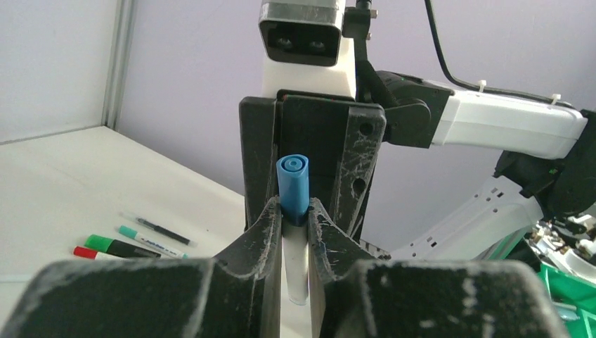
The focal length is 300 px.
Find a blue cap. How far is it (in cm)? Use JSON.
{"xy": [292, 163], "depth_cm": 11.7}
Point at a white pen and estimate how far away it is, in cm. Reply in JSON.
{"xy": [125, 230], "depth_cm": 49.4}
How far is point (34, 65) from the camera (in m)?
0.590
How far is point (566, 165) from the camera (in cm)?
32.9
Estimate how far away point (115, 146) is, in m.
0.720
